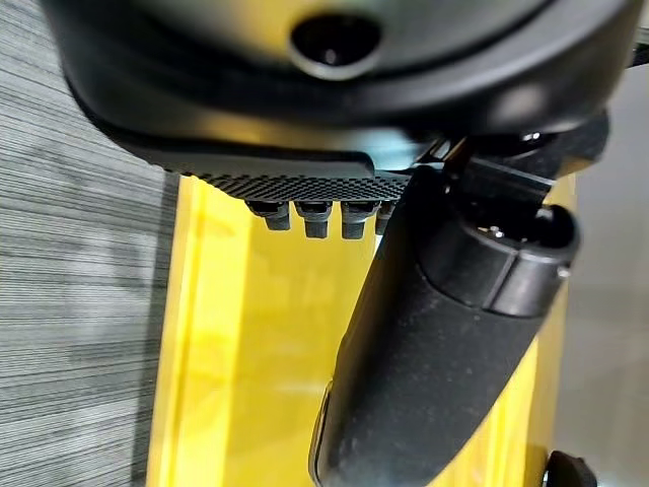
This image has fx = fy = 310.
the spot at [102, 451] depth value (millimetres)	488
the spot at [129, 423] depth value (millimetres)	514
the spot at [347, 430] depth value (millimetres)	97
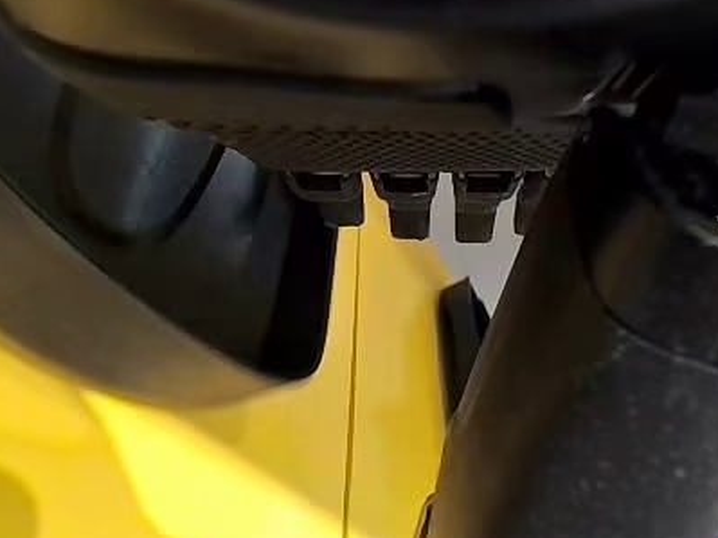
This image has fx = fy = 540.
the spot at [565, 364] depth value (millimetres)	72
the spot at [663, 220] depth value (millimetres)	59
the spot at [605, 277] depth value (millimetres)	65
